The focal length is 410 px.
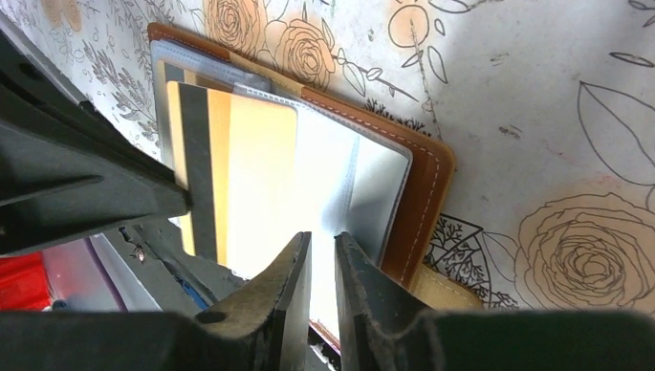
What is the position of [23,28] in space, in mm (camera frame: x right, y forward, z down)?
(-262, 352, -135)

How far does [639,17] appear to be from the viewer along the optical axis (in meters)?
0.080

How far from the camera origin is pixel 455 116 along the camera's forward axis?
0.112m

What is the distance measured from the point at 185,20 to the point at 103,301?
0.394 meters

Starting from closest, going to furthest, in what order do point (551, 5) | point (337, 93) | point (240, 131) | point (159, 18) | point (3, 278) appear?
point (551, 5), point (337, 93), point (240, 131), point (159, 18), point (3, 278)

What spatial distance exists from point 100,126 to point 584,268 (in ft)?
0.582

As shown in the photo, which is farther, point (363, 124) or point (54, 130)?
point (54, 130)

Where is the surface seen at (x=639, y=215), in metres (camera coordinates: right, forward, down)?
(0.068, 0.090, 0.007)

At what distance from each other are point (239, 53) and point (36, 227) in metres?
0.112

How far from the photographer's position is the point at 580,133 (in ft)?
0.304

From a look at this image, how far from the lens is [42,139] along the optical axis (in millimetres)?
150

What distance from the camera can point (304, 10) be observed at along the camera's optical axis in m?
0.136

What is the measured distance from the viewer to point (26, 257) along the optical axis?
26.29 inches

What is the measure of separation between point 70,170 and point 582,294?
179mm

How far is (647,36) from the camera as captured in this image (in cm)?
8.0

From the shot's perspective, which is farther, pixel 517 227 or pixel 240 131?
pixel 240 131

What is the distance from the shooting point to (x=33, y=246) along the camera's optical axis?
167 millimetres

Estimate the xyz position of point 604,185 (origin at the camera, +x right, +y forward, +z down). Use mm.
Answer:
(62, 93, 0)

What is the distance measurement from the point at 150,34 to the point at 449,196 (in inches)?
6.52

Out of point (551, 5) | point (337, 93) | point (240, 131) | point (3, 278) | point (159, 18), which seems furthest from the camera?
point (3, 278)

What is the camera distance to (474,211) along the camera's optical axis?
11.7 cm

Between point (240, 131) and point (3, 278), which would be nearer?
point (240, 131)

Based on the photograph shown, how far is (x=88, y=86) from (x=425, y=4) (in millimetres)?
269
